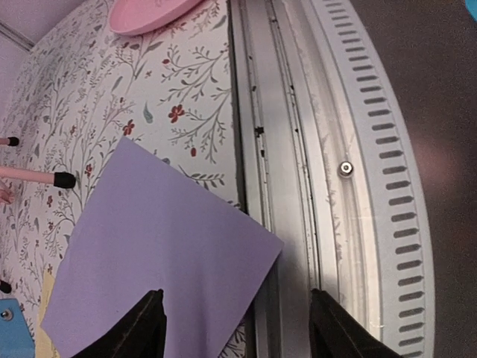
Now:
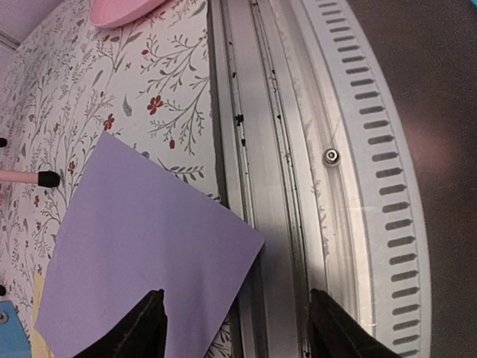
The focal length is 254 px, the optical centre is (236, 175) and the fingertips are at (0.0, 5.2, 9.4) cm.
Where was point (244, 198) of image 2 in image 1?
[262, 205]
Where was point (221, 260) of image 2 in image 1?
[239, 264]
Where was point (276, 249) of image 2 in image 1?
[292, 254]
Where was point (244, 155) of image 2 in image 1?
[263, 165]
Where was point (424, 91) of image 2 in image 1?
[431, 109]
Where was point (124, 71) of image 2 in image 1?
[144, 78]
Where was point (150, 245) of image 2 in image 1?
[166, 248]
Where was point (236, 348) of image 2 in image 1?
[249, 349]
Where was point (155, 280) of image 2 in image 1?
[169, 282]
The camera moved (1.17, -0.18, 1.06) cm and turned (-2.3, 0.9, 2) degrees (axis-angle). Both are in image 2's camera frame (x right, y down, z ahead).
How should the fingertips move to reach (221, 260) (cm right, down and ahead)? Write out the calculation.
Same point in image 1: (239, 264)
Lens distortion: small
Without the rotation = (239, 264) rotated by (2.3, -0.9, -2) degrees = (238, 253)
Parallax in x = 238 - 221 = 17 px
Pixels from centre = 238 - 236 = 2 px
Depth = (focal length · move right - pixels from centre · move ahead) / parallax = (254 · 1.17 - 2 · 1.06) / 17 = (297.18 - 2.12) / 17 = 295.06 / 17 = 17.4 cm
Right of the camera ≈ -1.1 cm
Down from the camera ≈ 6.0 cm
Offset = (right, down, depth) - fingertips = (-1.1, 6.0, 17.4) - (0.0, 5.2, 9.4) = (-1.1, 0.8, 8.0) cm
Between the fingers? no
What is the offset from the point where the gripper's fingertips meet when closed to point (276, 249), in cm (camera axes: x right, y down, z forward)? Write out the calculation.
Same point in image 1: (292, 254)
Lens distortion: too large to triangulate
Depth ≈ 15.7 cm
Right of the camera = (x - centre x) · depth / focal length = (276 - 236) · 15.7 / 254 = 2.5 cm
Down from the camera = (y - centre y) · depth / focal length = (249 - 175) · 15.7 / 254 = 4.6 cm
Offset = (right, down, depth) - fingertips = (2.5, 4.6, 15.7) - (0.0, 5.2, 9.4) = (2.5, -0.6, 6.3) cm
Between the fingers? no
